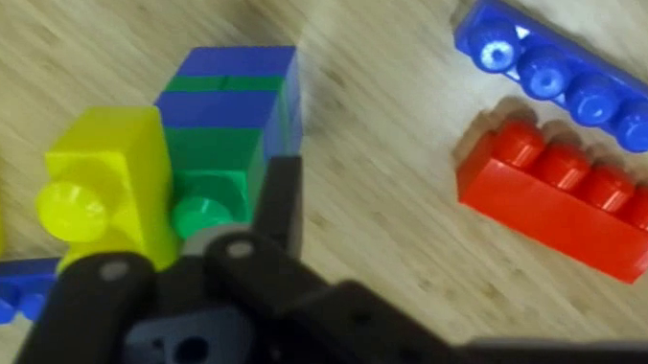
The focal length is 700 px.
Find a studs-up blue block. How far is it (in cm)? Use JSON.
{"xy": [19, 281], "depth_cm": 49.4}
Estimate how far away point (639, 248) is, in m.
0.430
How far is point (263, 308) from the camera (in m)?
0.100
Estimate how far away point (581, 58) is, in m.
0.387
